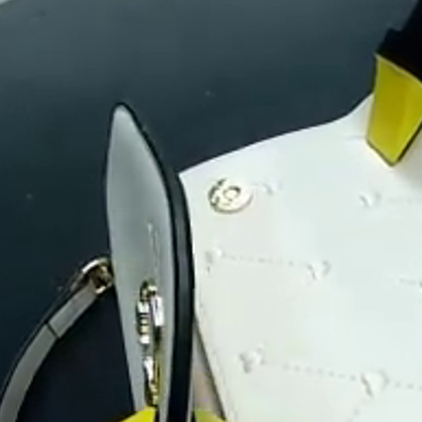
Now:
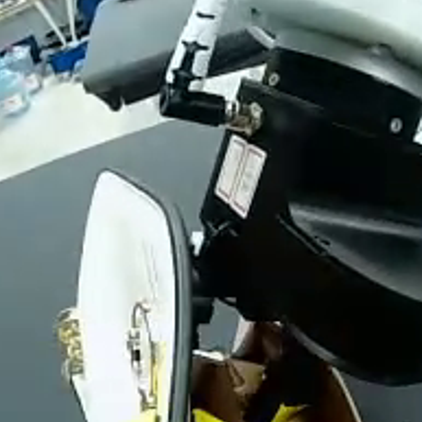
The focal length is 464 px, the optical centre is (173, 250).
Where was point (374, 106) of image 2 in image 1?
moved
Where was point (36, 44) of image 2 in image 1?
out of view
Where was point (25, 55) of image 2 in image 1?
out of view
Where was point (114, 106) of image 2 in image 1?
out of view
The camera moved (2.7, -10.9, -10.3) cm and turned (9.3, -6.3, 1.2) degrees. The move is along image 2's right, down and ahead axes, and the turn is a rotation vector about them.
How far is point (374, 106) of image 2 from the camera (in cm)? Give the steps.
Match in image 1: it moved, so can't triangulate
Estimated depth ≈ 13.4 cm
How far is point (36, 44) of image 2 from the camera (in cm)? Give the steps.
Match in image 1: out of view, so can't triangulate
Estimated depth ≈ 401.7 cm
